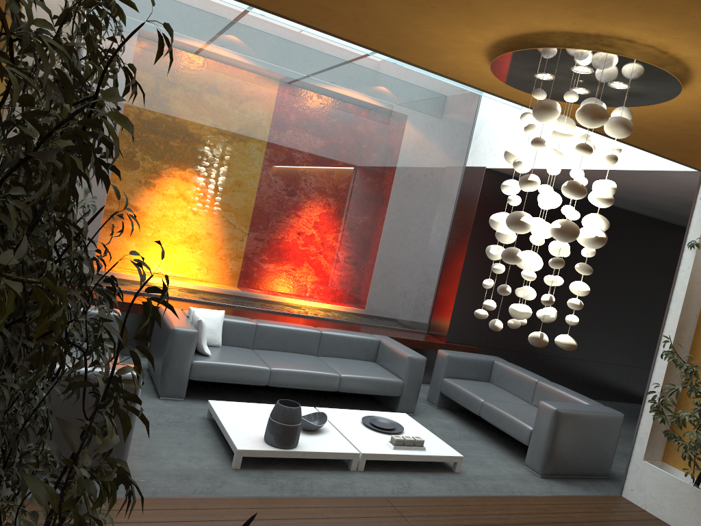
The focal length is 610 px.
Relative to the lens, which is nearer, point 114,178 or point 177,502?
point 177,502

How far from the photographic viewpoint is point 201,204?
277 inches

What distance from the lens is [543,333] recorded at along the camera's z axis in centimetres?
314

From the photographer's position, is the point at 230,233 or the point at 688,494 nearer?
the point at 688,494

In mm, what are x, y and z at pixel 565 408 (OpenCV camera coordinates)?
(1975, 1335, 5570)

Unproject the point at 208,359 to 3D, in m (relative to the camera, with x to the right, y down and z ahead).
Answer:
(-1.31, 0.89, 5.62)

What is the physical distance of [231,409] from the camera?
5.11 metres

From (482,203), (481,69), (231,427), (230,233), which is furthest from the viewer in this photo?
(482,203)

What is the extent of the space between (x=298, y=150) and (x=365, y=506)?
4529mm

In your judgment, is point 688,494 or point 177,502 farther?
point 688,494

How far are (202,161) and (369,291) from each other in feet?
9.01

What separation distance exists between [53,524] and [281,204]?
6519 mm

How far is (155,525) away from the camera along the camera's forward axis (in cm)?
339

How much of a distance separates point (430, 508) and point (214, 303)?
3.86 metres

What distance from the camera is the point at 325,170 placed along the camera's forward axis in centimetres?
763

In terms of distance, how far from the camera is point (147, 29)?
6.53 metres

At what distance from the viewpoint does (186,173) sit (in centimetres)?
693

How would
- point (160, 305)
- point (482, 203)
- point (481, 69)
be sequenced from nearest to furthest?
1. point (481, 69)
2. point (160, 305)
3. point (482, 203)

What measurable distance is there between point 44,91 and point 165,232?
19.9 feet

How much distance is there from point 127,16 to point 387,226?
395 centimetres

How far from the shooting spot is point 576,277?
9.05m

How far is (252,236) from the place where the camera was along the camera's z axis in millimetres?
7364

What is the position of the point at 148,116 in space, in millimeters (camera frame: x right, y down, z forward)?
(-2221, -1612, 6664)
